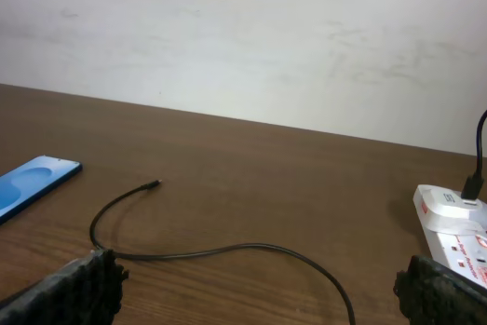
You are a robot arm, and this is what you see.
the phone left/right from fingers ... Left by 12.3 inches
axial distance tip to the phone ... 9.3 inches
